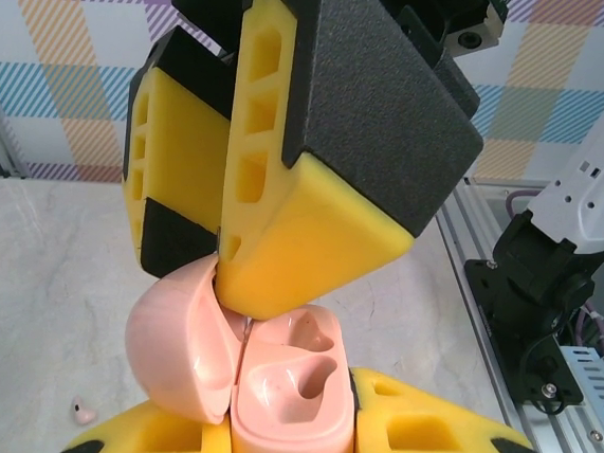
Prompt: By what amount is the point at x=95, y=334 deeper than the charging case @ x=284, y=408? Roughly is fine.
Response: 15 inches

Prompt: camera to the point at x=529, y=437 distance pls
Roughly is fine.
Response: 15 inches

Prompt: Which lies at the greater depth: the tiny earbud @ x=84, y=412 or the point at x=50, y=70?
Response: The point at x=50, y=70

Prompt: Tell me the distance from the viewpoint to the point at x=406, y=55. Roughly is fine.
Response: 3 inches

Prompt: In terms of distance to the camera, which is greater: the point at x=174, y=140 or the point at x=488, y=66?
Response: The point at x=488, y=66

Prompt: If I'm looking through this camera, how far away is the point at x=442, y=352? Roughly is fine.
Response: 18 inches

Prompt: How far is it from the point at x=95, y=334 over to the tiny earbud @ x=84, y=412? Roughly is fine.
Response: 4 inches

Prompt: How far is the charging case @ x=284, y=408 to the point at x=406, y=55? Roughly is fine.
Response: 3 inches

